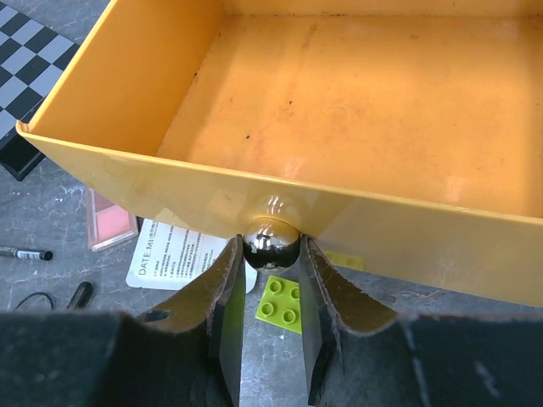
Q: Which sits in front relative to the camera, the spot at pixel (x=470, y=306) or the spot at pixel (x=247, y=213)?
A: The spot at pixel (x=247, y=213).
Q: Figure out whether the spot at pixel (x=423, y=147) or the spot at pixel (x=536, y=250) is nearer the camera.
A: The spot at pixel (x=536, y=250).
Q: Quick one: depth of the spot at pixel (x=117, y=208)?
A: Around 340 mm.
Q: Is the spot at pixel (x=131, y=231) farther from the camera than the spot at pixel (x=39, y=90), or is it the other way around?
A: The spot at pixel (x=39, y=90).
